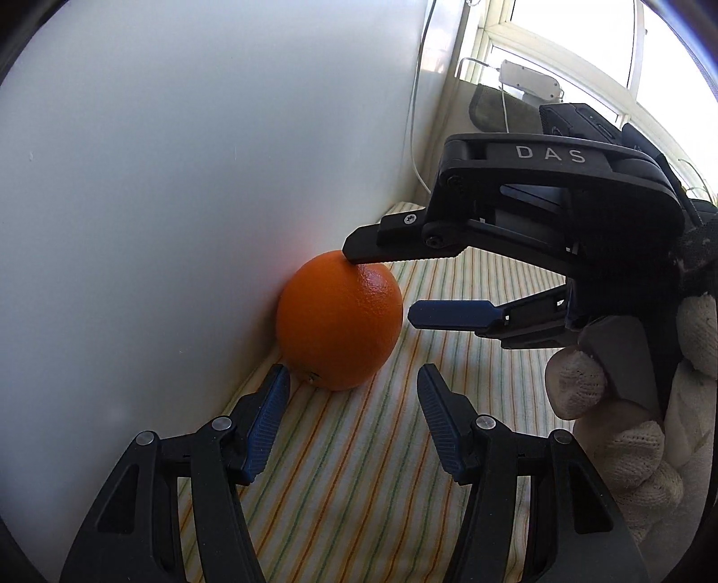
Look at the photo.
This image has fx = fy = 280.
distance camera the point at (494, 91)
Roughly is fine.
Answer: 0.30 m
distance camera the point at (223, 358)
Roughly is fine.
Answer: 0.10 m
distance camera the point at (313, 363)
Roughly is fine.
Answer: 0.12 m
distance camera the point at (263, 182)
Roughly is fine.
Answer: 0.08 m
